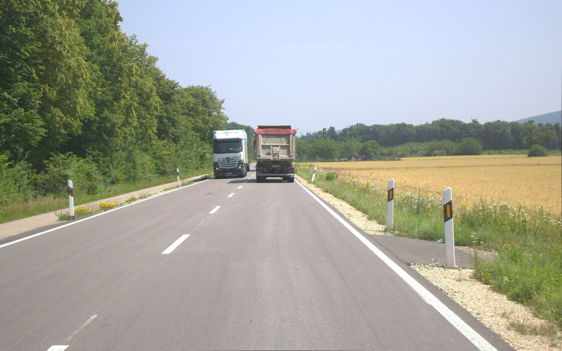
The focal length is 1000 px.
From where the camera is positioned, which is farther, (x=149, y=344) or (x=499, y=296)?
(x=499, y=296)

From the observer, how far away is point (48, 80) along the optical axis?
1829 inches

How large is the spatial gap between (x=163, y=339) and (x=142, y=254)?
25.3 feet

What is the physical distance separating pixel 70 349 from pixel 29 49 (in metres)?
39.0

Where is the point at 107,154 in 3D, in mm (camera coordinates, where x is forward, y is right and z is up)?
(62531, -10711, 1095)

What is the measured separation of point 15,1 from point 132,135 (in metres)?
23.6

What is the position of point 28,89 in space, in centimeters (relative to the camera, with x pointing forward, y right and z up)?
(4392, -1098, 359)

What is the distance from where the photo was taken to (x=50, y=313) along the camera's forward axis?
32.7 feet

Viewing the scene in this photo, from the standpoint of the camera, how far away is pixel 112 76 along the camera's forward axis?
59.3 metres

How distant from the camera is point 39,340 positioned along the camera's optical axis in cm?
855

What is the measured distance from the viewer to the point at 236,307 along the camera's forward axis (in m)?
10.3

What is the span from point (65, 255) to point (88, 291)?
195 inches

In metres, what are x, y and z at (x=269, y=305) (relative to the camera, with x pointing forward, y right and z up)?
(10.30, -0.10, -1.36)

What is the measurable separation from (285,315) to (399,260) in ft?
17.2

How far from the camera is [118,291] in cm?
1151

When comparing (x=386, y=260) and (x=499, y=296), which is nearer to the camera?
(x=499, y=296)

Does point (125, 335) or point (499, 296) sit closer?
point (125, 335)

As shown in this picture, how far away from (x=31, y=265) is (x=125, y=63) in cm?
4847

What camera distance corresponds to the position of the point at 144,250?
54.3 ft

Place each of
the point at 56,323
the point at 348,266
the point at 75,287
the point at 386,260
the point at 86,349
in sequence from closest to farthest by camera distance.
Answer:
the point at 86,349 < the point at 56,323 < the point at 75,287 < the point at 348,266 < the point at 386,260

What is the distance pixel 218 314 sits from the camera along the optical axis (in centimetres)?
986

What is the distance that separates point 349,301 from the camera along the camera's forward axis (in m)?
10.7

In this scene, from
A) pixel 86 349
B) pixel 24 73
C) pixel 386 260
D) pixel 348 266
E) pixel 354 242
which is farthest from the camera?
pixel 24 73
